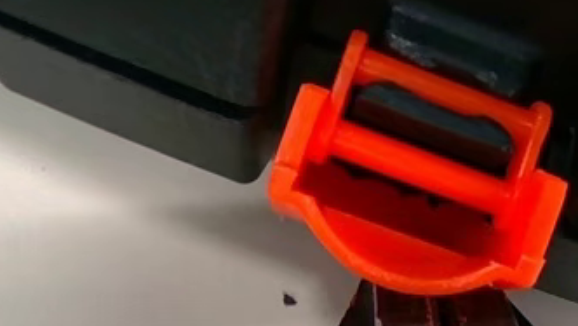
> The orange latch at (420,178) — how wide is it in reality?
2.7 centimeters
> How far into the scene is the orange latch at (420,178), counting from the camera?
6.9 centimeters
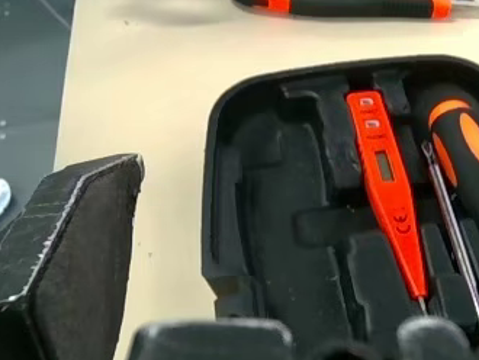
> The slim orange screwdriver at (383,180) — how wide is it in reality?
1.8 centimeters
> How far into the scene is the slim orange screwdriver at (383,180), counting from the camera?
24.5 centimeters
